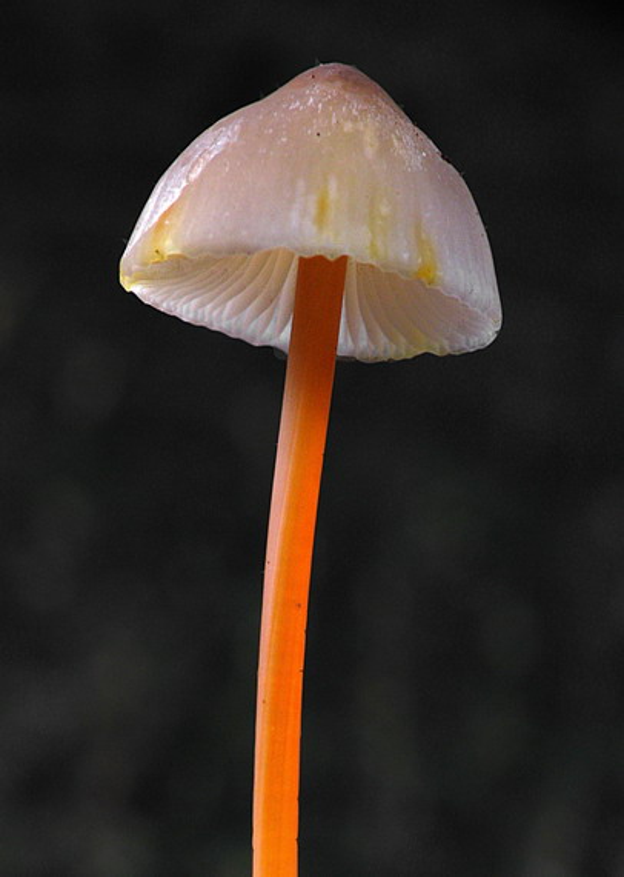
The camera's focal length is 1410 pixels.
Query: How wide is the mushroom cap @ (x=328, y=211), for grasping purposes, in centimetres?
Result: Around 1.8 cm across.
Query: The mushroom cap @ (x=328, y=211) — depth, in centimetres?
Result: 7.0 cm, roughly.
